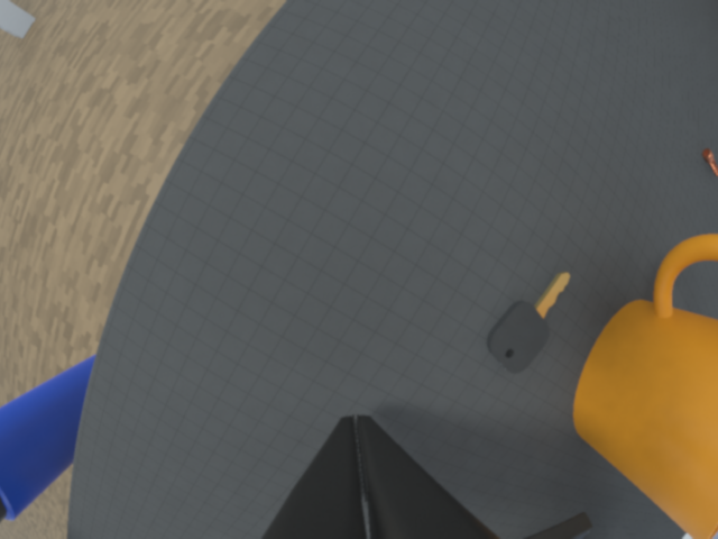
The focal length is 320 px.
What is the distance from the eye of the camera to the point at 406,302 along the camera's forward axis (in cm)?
11.2

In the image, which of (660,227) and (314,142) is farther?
(660,227)

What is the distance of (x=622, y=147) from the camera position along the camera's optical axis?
117mm

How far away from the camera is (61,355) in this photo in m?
0.791

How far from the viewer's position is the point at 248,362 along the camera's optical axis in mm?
109

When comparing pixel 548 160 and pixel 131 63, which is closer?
pixel 548 160

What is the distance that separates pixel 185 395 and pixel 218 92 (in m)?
0.118

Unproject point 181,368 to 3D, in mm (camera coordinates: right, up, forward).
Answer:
(-68, -39, 106)

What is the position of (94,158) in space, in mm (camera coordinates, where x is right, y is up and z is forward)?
(-845, 369, 744)

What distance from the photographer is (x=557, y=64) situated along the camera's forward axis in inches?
4.30

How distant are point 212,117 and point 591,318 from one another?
181 millimetres

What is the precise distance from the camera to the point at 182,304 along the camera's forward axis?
4.09 inches

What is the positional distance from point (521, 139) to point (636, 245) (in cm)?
8.8

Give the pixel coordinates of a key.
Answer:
(524,329)

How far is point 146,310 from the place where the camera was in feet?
0.336

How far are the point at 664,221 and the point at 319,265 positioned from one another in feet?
0.635

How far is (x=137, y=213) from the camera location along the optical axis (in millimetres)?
784

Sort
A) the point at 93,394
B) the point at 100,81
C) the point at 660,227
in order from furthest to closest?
the point at 100,81 → the point at 660,227 → the point at 93,394
